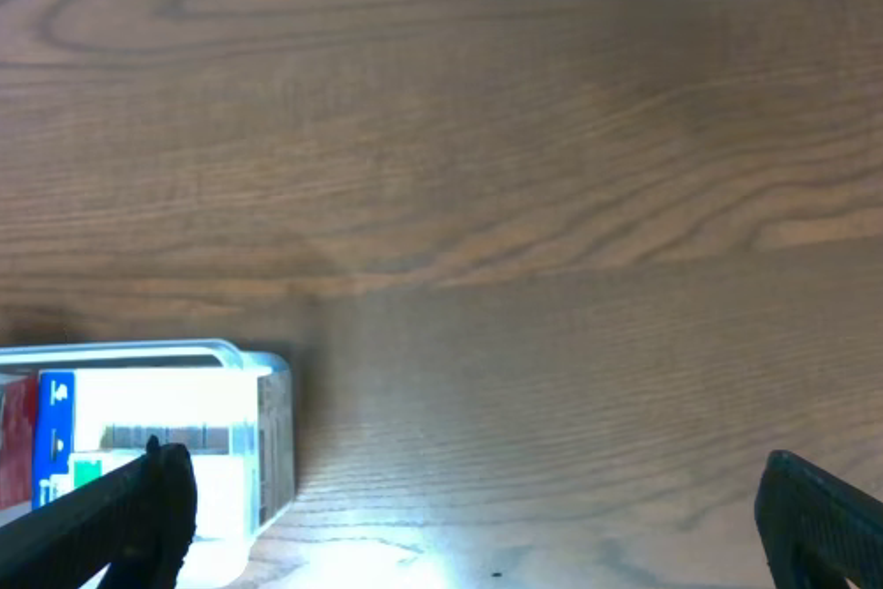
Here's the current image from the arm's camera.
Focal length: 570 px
[request] What distance separates the container near (226, 404) from the camera in centimeters? Roughly is fine. Just the number.
[reply] 38
[request] Where is the container near (226, 404) left-right relative to the gripper fingers, and how far in centimeters? Roughly is fine.
[reply] left: 17
